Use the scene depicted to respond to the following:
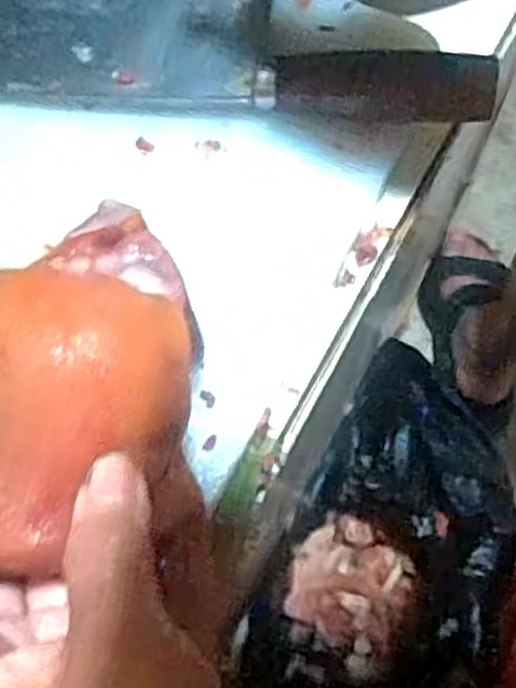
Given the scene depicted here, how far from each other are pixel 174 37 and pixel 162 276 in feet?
0.484

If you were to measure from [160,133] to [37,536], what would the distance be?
0.215 meters

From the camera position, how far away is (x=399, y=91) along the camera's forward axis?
351 millimetres

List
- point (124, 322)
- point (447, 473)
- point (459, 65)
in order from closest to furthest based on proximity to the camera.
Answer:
point (124, 322), point (459, 65), point (447, 473)

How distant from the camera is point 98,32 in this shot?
0.382m

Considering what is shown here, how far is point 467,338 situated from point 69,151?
68.5cm

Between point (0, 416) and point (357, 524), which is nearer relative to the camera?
point (0, 416)

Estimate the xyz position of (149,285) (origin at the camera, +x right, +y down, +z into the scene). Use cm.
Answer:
(-3.9, -2.1, 28.5)

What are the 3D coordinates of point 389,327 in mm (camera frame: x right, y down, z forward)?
(179, -23, 1094)

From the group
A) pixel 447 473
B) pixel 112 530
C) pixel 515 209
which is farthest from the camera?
pixel 515 209

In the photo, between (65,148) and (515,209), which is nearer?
(65,148)

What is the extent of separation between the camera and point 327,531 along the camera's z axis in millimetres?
956

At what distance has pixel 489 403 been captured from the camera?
0.982 metres

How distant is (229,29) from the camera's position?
0.375m

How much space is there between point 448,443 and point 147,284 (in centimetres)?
53.3

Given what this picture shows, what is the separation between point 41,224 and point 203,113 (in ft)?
0.292

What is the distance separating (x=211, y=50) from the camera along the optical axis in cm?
37.2

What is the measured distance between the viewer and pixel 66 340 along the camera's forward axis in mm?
221

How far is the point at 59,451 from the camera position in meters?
0.215

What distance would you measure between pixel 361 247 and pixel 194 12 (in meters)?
0.139

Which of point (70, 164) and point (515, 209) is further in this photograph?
point (515, 209)

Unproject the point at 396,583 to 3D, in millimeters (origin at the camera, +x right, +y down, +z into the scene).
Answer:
(155, 268, 893)

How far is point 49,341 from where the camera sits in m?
0.219
